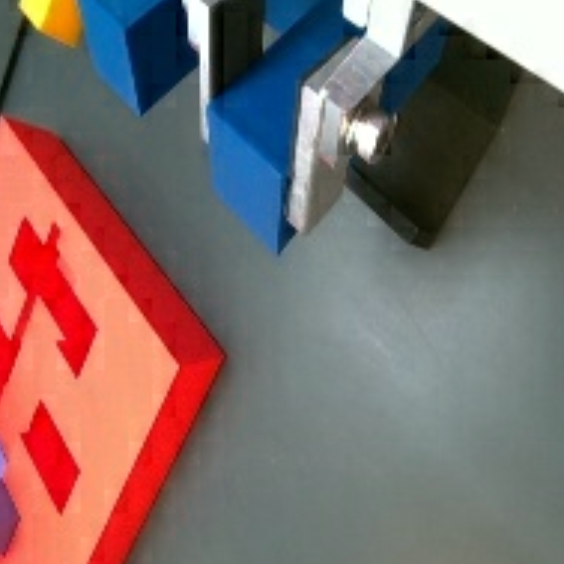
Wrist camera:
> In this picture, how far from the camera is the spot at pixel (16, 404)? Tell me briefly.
Its depth is about 35.6 centimeters.
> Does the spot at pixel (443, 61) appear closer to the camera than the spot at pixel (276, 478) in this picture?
yes
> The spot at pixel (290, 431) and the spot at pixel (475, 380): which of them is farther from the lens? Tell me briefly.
I'd go with the spot at pixel (290, 431).
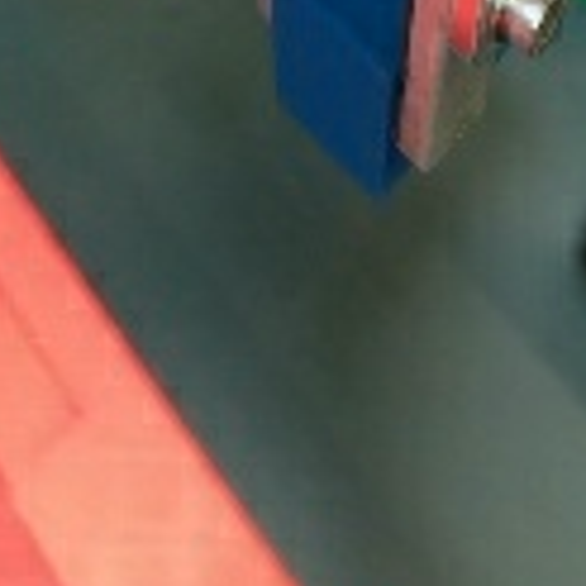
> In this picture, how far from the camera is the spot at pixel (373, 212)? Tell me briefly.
Its depth is about 23.1 centimeters.
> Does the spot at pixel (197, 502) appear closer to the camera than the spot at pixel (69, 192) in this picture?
yes
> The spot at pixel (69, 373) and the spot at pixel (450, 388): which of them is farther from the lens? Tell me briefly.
I'd go with the spot at pixel (450, 388).
